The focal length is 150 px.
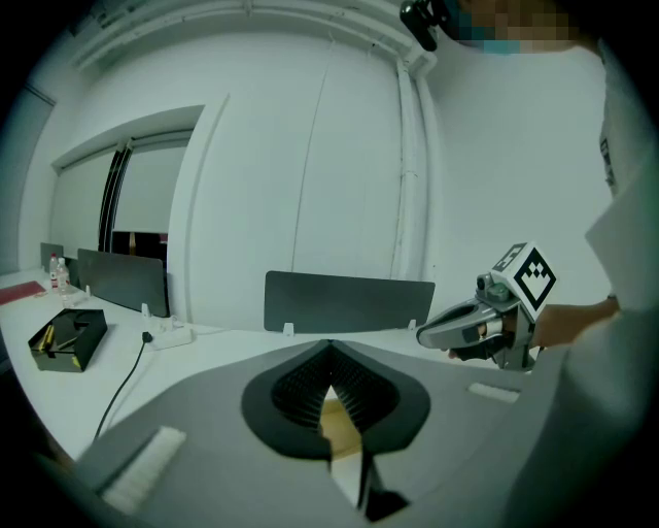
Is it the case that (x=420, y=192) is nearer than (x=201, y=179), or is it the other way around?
(x=201, y=179)

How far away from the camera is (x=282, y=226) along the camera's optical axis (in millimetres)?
633

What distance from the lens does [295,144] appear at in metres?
0.607

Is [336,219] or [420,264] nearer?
[336,219]

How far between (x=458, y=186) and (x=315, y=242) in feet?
3.130

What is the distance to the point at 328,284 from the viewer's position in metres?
0.578

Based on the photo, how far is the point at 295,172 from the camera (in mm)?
622

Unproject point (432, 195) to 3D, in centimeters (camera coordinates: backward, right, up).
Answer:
(-77.3, 60.2, 39.8)

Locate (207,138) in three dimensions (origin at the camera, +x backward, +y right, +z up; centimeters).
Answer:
(-48.0, -55.7, 56.7)

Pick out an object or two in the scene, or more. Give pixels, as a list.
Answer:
- container [340, 422]

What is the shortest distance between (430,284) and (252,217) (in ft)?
2.953

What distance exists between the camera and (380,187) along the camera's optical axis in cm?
73.6

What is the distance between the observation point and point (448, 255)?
0.769 meters

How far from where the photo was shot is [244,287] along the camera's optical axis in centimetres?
61.2

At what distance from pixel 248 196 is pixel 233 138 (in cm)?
30.9

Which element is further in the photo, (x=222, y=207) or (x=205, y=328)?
(x=222, y=207)

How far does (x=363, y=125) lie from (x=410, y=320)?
1.073m

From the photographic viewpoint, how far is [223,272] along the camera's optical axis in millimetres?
583
